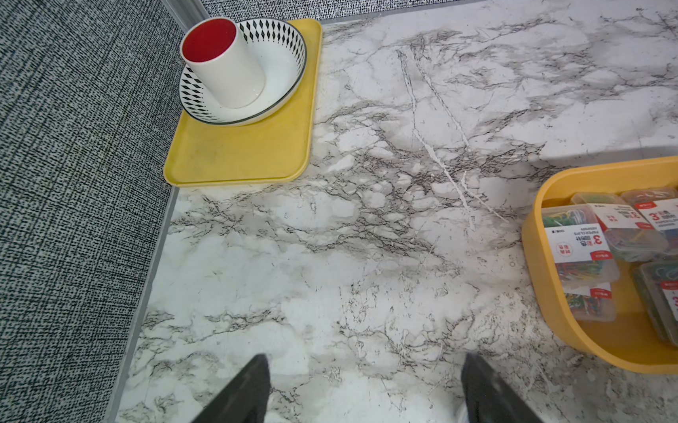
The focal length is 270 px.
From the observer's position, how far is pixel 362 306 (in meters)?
0.289

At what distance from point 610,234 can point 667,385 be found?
0.445ft

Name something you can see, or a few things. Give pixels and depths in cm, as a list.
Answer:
- storage box (538, 279): 23.6 cm

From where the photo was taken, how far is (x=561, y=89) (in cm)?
33.1

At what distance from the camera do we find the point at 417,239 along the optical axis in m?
0.302

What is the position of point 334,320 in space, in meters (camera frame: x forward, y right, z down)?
(0.290, -0.003, 0.113)

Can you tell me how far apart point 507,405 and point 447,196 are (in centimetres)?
27.6

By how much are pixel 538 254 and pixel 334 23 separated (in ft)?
1.512

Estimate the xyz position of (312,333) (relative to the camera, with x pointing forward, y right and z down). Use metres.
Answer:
(0.291, -0.027, 0.126)

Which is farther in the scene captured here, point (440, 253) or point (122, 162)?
point (122, 162)

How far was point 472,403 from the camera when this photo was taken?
66 millimetres

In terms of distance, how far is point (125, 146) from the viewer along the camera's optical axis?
0.408 metres

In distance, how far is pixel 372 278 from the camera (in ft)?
0.977

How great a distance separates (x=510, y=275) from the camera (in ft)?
0.876

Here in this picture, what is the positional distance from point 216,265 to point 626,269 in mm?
455

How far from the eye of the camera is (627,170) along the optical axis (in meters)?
0.229

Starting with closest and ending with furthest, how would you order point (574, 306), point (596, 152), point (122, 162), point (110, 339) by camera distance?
point (574, 306), point (596, 152), point (110, 339), point (122, 162)

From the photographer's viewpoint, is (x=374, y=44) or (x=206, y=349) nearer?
(x=206, y=349)
